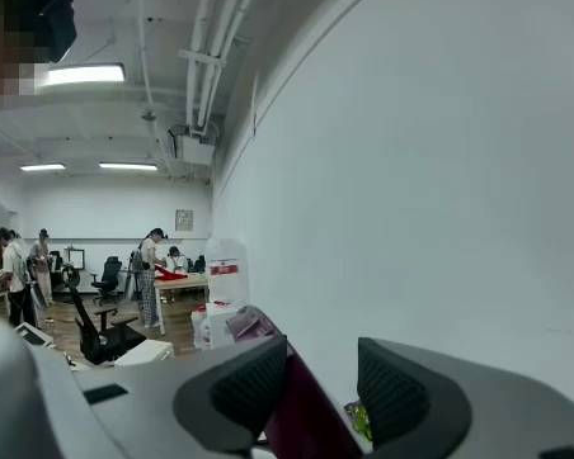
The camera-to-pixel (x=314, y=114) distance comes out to 656 mm.
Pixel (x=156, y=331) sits 2661 mm from the camera.
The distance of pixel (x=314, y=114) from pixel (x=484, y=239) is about 669 mm.
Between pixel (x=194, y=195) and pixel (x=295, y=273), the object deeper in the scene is pixel (x=194, y=195).
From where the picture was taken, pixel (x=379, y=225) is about 384 mm away.
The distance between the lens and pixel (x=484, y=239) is 192 mm.
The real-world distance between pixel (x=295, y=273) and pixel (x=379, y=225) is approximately 426 mm.
